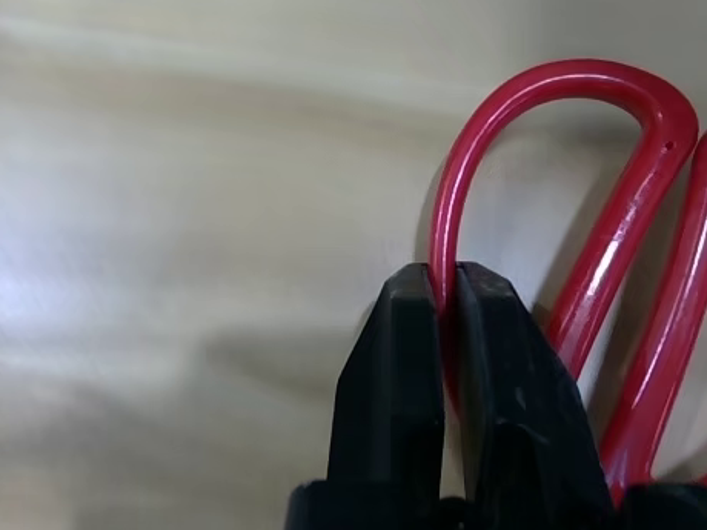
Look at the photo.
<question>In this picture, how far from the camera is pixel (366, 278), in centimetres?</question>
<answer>13.1 cm.</answer>
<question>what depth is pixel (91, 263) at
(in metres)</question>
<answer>0.136 m.</answer>
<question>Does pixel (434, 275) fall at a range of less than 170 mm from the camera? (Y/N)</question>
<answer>Y.</answer>
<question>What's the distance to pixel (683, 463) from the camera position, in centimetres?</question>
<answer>12.0 cm.</answer>
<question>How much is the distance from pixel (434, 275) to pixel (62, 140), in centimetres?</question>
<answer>9.1 cm.</answer>
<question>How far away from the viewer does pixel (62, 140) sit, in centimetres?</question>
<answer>14.4 cm.</answer>
